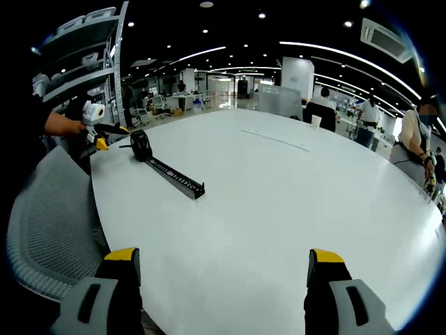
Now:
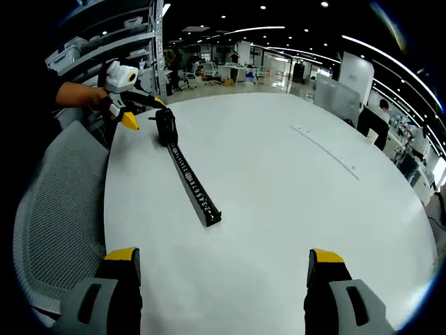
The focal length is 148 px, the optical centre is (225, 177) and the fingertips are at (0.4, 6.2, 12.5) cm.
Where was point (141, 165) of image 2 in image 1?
[124, 177]
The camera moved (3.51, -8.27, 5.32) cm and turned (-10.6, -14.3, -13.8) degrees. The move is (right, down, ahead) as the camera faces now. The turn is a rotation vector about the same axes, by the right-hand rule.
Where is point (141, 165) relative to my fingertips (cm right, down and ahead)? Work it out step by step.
Match in image 1: (124, 177)
Lens distortion: too large to triangulate
Depth ≈ 29.3 cm
Right of the camera ≈ -18.8 cm
Down from the camera ≈ -2.7 cm
From the fingertips = (right, down, depth) - fingertips = (-18.8, -2.7, 29.3) - (0.4, 6.2, 12.5) = (-19.2, -8.9, 16.8) cm
Is that point where the fingertips would close? no
